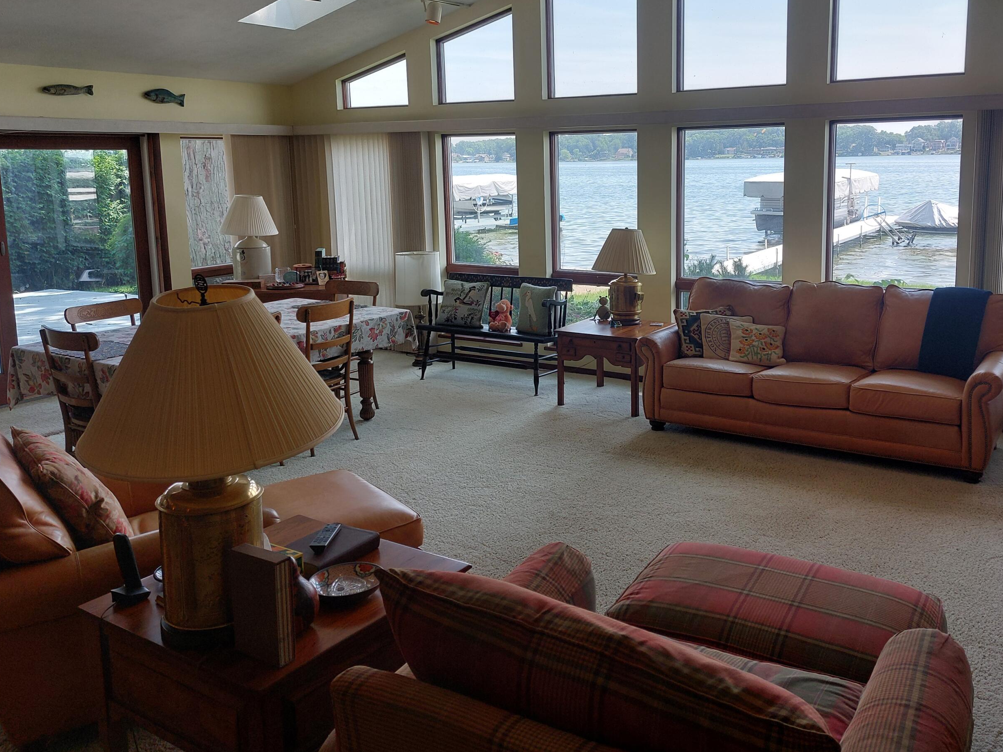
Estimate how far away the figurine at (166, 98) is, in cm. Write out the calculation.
Endpoints: (142, 93), (184, 99)
Real size ≈ 36.3 cm
Apparent size = √((184 - 142)² + (99 - 93)²) = 42 px
Focal length ≈ 860 px
Distance = focal length × real size / apparent size = 860 × 36.3 / 42 = 743.3 cm
